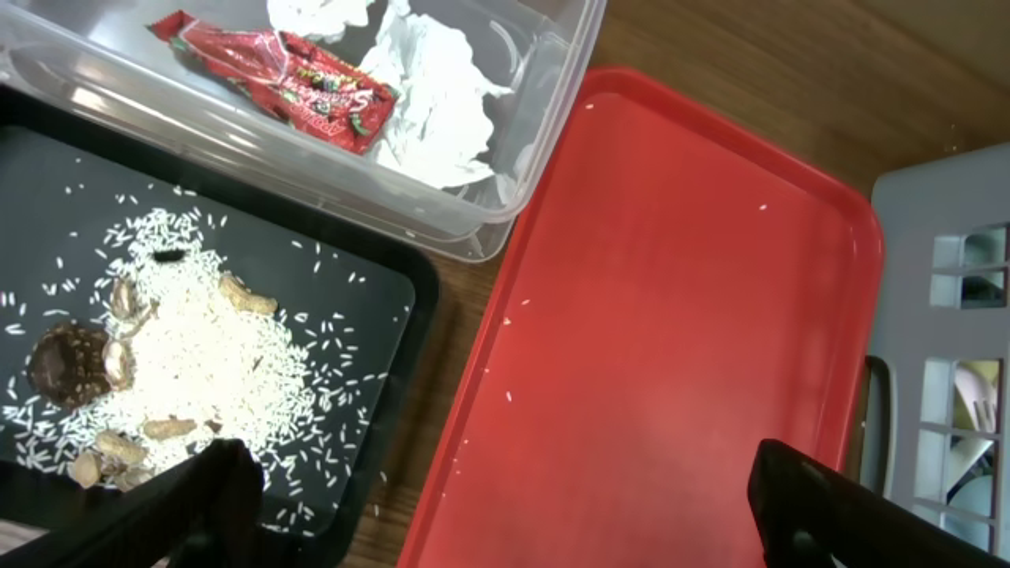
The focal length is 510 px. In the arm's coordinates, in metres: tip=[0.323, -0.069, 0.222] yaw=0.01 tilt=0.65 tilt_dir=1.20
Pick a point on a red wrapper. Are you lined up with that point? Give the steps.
Red wrapper: at (303, 85)
Spot straight below the gripper: (404, 391)
Gap right in the picture ~ -0.066 m
Gap up in the picture ~ 0.179 m
Picture right, in the arm's axes = (cos(yaw), sin(yaw)) = (cos(0.01), sin(0.01)) = (1.000, 0.010)
Picture up, in the arm's axes = (-sin(yaw), cos(yaw)) = (-0.010, 1.000)
Move = gap right * picture right + gap up * picture up = -0.066 * (1.000, 0.010) + 0.179 * (-0.010, 1.000) = (-0.068, 0.178) m
New position = tip + move = (0.323, -0.069) + (-0.068, 0.178) = (0.255, 0.109) m
Length of the move = sqrt((-0.068)**2 + 0.178**2) = 0.191 m
Lined up (within 0.02 m)? 0.191 >= 0.02, so no
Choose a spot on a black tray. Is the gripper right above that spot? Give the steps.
Black tray: at (60, 152)
Spot straight below the gripper: (404, 391)
Gap right in the picture ~ -0.191 m
Gap up in the picture ~ 0.131 m
Picture right, in the arm's axes = (cos(yaw), sin(yaw)) = (cos(0.01), sin(0.01)) = (1.000, 0.010)
Picture up, in the arm's axes = (-sin(yaw), cos(yaw)) = (-0.010, 1.000)
Move = gap right * picture right + gap up * picture up = -0.191 * (1.000, 0.010) + 0.131 * (-0.010, 1.000) = (-0.192, 0.129) m
New position = tip + move = (0.323, -0.069) + (-0.192, 0.129) = (0.131, 0.060) m
Length of the move = sqrt((-0.192)**2 + 0.129**2) = 0.231 m
Lined up (within 0.02 m)? 0.231 >= 0.02, so no
